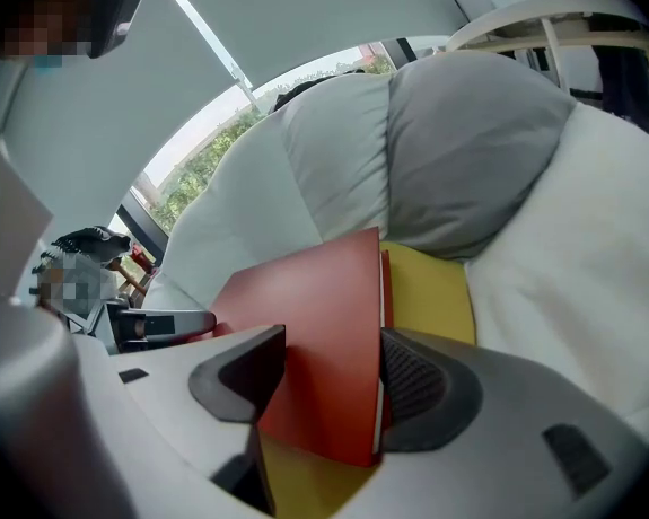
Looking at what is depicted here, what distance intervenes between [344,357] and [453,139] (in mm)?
205

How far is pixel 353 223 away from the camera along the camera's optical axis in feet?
0.888

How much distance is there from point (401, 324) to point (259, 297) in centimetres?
12.2

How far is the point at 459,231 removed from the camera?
0.142 metres

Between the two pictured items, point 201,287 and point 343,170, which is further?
point 201,287

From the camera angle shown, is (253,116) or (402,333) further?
(253,116)

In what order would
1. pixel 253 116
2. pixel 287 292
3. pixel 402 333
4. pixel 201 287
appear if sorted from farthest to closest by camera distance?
pixel 253 116 > pixel 201 287 > pixel 287 292 > pixel 402 333

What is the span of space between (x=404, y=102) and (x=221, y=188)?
1.277 ft

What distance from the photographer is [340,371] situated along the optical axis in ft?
0.260

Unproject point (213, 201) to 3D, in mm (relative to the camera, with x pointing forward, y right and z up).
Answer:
(349, -263, 133)

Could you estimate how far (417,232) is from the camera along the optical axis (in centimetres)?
18.8

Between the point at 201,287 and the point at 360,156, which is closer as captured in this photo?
the point at 360,156

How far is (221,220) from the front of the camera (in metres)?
0.347

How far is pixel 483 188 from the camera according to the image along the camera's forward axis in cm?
11.3

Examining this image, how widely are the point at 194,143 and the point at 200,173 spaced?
0.653ft

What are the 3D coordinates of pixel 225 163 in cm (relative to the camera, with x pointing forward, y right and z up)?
(33.5, -23.8, 22.4)

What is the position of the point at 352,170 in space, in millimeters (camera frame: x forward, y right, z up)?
(231, 42, 131)

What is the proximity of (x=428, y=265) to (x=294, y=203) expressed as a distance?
24.6 centimetres

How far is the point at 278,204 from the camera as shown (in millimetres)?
311

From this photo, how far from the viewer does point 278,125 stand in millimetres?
295

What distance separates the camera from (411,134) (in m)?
0.155

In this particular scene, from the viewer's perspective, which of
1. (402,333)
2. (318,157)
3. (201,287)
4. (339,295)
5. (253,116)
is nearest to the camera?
(402,333)

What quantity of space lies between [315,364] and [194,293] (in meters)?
0.371
